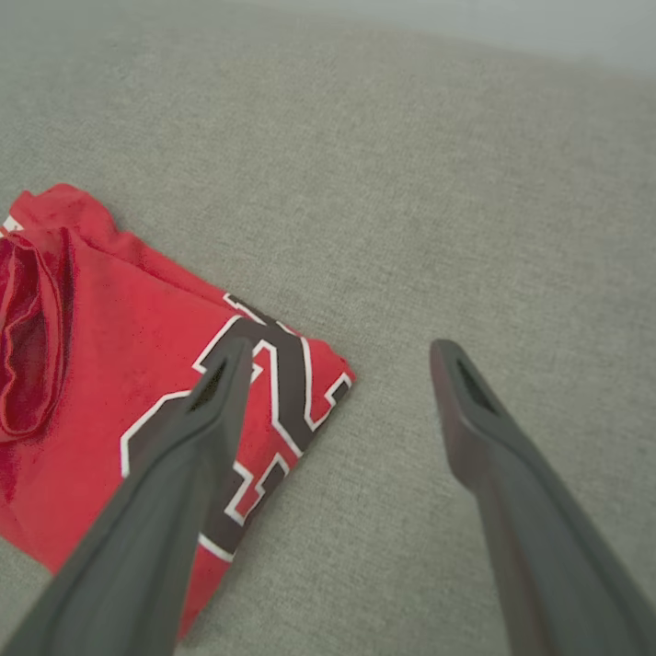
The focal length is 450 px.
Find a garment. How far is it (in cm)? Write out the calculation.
Pixel: (99, 328)
Endpoints: (8, 538), (179, 267)
Size in the image = √((179 - 8)² + (538 - 267)²) = 320 px
Actual size ≈ 15.8 cm
Distance = focal length × actual size / size in the image = 450 × 15.8 / 320 = 22.2 cm
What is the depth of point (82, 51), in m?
0.380
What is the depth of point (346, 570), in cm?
18.7
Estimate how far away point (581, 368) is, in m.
0.210
